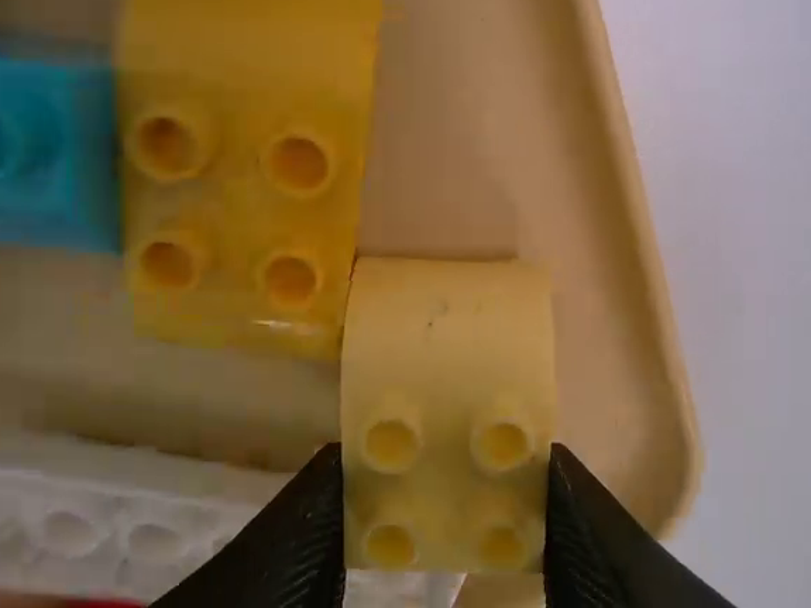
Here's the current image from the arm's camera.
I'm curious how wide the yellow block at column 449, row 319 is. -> 3.2 centimeters
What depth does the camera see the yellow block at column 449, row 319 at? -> 8.4 centimeters
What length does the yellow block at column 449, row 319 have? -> 4.9 centimeters
